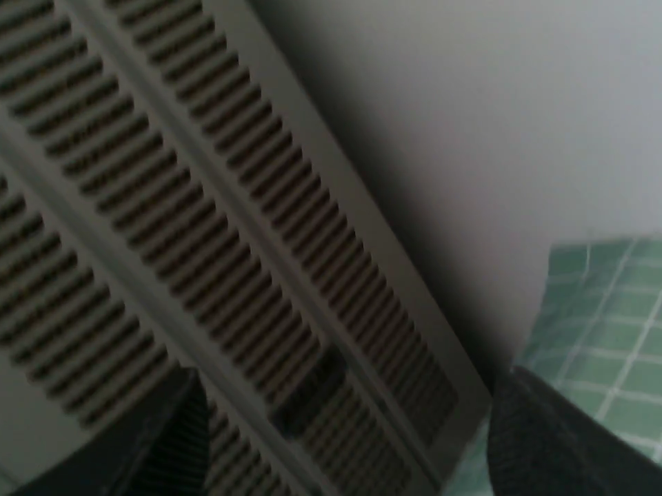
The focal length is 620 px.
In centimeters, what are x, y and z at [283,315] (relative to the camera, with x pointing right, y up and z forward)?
(-4.4, -6.2, 56.7)

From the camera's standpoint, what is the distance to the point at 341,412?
2.027 feet

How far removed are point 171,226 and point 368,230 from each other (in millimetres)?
226

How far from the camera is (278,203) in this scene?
562 mm

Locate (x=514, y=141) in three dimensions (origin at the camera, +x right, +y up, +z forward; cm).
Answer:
(16.7, 9.7, 56.8)

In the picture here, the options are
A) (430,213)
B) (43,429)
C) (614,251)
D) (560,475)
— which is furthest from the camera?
(430,213)

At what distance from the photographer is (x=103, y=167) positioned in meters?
0.454

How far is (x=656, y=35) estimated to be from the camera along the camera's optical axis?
436 millimetres

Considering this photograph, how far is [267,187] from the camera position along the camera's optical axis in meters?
0.555

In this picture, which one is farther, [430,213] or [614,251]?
[430,213]

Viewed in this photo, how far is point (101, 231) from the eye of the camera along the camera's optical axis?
453mm

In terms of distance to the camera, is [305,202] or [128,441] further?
[305,202]

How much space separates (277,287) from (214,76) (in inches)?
7.49

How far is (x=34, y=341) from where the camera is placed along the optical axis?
1.380 ft

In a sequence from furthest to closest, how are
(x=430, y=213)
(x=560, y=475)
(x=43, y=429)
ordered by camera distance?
1. (x=430, y=213)
2. (x=43, y=429)
3. (x=560, y=475)

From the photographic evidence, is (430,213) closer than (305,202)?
No

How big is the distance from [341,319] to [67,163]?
29.6 cm

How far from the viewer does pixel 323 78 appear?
663 mm

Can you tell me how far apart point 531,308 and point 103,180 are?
0.493m

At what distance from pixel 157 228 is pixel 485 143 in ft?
1.022

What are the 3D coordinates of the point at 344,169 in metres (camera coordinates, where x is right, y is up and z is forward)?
(0.013, 0.078, 0.619)

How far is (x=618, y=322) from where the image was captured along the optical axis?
496mm

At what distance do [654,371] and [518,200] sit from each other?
224 mm
